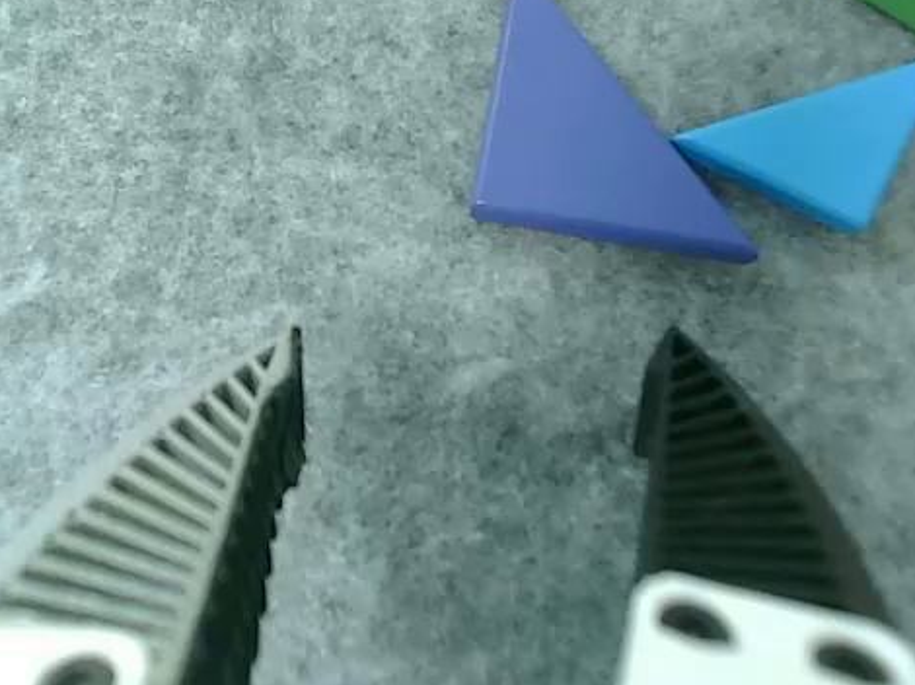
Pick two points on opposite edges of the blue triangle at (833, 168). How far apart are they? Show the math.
Real span ≈ 2.4 cm
Opposite edges: (810, 93), (852, 231)
Apparent span = sqrt((852 - 810)^2 + (231 - 93)^2) = 144 px
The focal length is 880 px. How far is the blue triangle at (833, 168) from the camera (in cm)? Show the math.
Distance = focal length * real span / apparent span = 880 * 2.4 / 144 = 14.7 cm
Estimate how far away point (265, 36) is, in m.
0.168
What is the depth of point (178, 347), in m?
0.160
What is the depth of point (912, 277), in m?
0.152
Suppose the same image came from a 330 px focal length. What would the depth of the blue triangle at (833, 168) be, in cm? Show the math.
Distance = focal length * real span / apparent span = 330 * 2.4 / 144 = 5.5 cm
